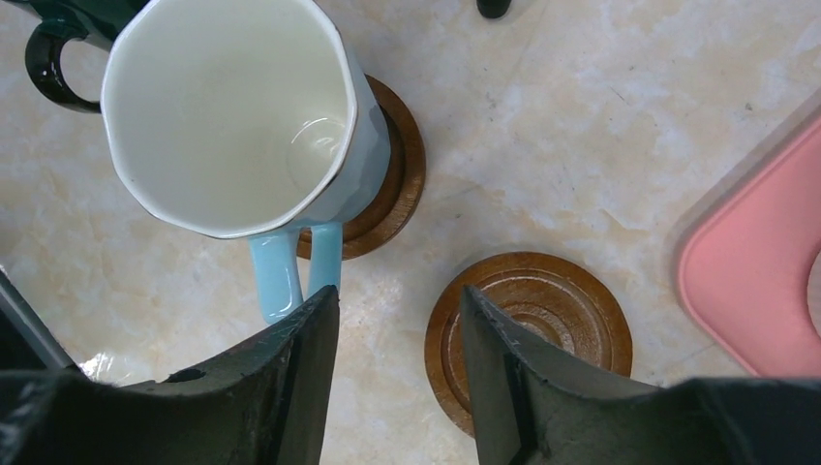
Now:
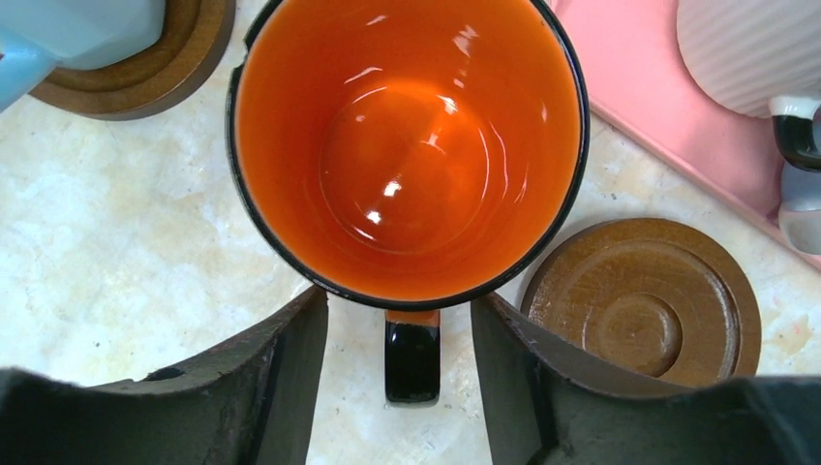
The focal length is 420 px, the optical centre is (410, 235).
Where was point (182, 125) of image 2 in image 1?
[364, 272]
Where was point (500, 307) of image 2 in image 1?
on the gripper
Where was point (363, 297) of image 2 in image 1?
moved
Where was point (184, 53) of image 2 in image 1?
[380, 225]
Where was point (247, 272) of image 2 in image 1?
[391, 395]
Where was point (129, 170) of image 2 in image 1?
hidden
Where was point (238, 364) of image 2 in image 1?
on the gripper
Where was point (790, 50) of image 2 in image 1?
out of view
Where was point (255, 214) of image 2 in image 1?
moved
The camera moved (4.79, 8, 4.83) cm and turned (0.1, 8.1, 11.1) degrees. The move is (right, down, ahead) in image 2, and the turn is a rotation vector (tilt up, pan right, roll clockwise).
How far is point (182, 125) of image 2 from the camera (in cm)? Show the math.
Same point in image 1: (364, 272)
Lens distortion: small
Without the rotation = (364, 272) rotated by (-0.1, -8.1, -11.1) degrees = (311, 288)
Shift in y = 288 - 125 = 163 px
Pixels from centre = 288 - 235 = 53 px
Depth = (focal length * move down - pixels from centre * move ahead) / shift = (420 * 8 - 53 * 4.83) / 163 = (3360 - 255.99) / 163 = 3104.01 / 163 = 19.0 cm
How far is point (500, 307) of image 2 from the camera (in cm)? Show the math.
Same point in image 1: it moves with the camera, so can't triangulate
Depth by eye: about 11.7 cm
